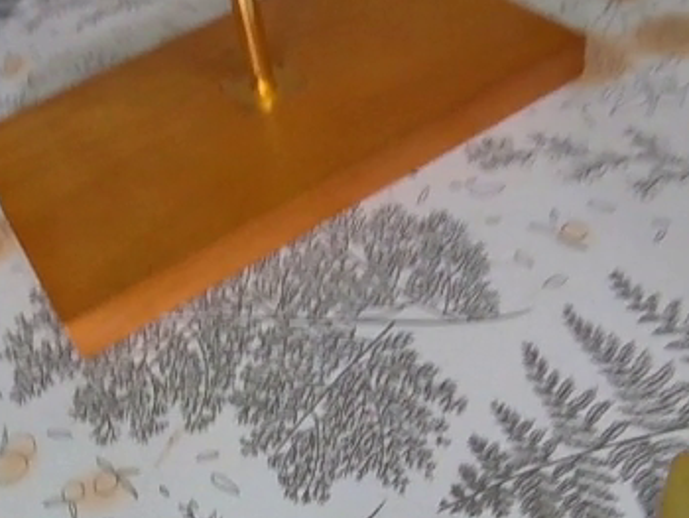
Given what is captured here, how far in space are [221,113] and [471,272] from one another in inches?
4.35

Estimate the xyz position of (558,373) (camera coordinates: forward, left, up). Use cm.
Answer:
(21.7, -5.7, -3.1)

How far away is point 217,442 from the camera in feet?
0.695

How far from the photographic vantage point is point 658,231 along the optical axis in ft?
0.809

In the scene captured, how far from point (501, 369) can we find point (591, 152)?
0.313 feet

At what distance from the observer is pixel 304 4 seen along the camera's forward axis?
32.7 centimetres

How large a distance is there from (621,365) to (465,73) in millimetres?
121

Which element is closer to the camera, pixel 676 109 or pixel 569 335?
pixel 569 335

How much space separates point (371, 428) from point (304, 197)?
8.0 centimetres

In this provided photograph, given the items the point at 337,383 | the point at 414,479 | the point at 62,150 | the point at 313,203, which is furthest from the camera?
the point at 62,150

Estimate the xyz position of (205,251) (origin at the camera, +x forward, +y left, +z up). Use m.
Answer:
(0.238, 0.044, 0.003)

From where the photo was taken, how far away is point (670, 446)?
201mm

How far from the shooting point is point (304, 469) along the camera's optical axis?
20.5 cm

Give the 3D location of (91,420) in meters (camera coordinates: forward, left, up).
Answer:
(0.220, 0.074, -0.047)

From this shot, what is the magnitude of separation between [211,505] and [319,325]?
0.062 meters

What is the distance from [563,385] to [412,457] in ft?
0.150

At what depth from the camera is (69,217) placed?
0.252m

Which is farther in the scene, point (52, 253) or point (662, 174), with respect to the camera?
point (662, 174)

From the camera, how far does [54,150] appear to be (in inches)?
10.93

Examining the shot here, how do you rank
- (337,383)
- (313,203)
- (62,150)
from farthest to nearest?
(62,150) > (313,203) > (337,383)

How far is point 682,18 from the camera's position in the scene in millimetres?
319

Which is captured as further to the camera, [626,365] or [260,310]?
[260,310]

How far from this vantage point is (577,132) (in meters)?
0.280
